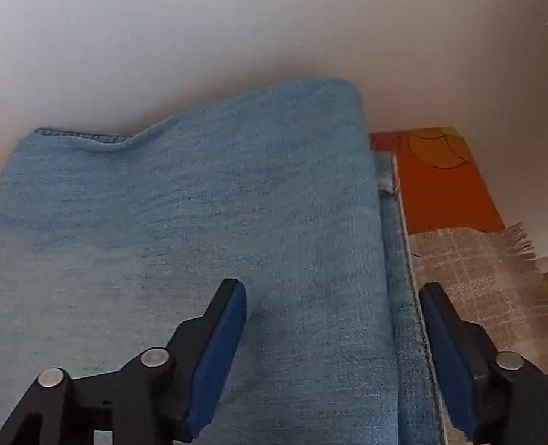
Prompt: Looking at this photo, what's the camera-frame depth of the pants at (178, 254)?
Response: 0.158 m

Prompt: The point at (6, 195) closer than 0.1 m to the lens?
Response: no

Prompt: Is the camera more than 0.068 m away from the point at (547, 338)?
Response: yes

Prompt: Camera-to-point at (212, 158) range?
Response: 0.179 m

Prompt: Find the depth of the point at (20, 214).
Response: 0.183 m

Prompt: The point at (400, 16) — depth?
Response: 0.177 m

